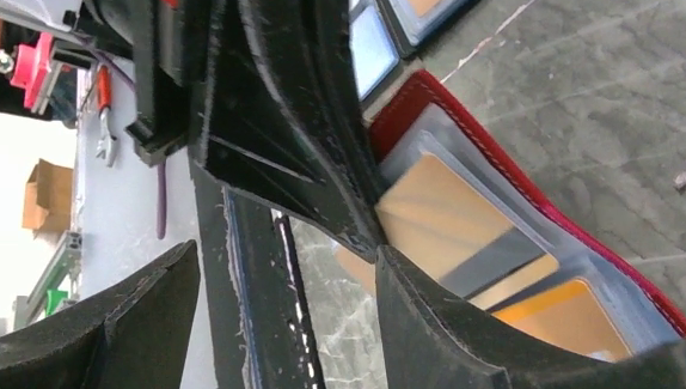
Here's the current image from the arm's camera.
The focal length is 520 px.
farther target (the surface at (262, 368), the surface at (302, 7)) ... surface at (262, 368)
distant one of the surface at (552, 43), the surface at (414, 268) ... surface at (552, 43)
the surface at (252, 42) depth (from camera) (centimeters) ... 15.0
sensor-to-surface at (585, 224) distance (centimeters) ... 22.6
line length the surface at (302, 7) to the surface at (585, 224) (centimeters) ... 14.9
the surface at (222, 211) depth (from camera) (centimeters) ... 45.9
